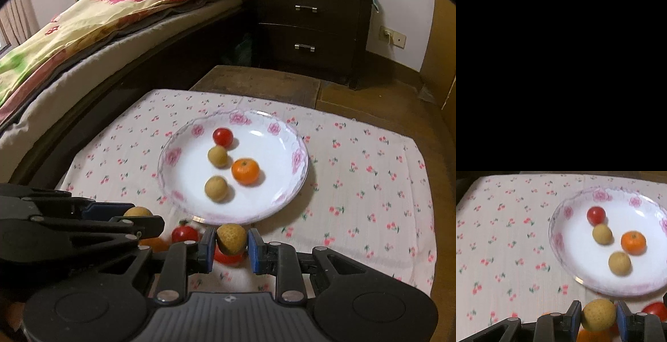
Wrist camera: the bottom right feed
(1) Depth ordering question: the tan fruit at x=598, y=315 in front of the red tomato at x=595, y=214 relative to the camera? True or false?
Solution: true
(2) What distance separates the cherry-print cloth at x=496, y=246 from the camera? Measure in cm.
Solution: ~28.2cm
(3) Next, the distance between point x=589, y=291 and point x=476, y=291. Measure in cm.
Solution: ~14.8cm
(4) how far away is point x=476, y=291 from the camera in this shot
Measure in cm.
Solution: ~24.1cm
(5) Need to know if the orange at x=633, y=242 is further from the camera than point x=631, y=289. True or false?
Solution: true
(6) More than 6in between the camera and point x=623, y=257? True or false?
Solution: true
